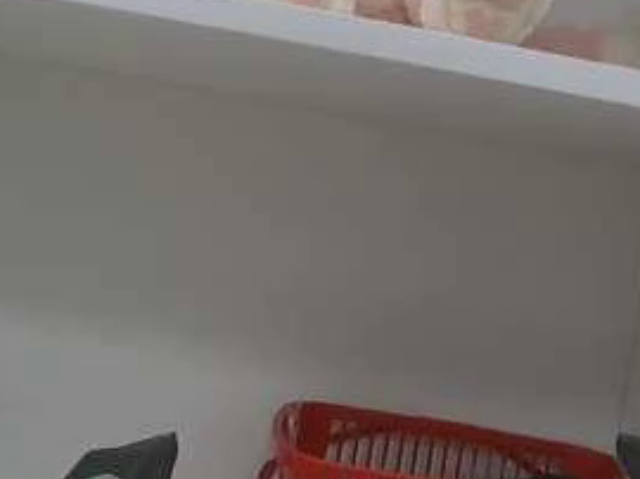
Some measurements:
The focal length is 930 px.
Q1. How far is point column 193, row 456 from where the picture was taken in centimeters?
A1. About 68.4 cm.

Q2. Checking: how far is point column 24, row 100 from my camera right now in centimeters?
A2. The depth is 68.4 cm.

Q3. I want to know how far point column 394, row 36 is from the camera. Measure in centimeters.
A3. That's 44.8 cm.

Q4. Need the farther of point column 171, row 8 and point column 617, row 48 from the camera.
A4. Point column 617, row 48 is the more distant one.

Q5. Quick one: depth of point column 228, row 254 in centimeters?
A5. Point column 228, row 254 sits about 68.6 cm away.

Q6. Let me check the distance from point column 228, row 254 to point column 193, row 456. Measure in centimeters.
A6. About 15.0 cm, straight-line.

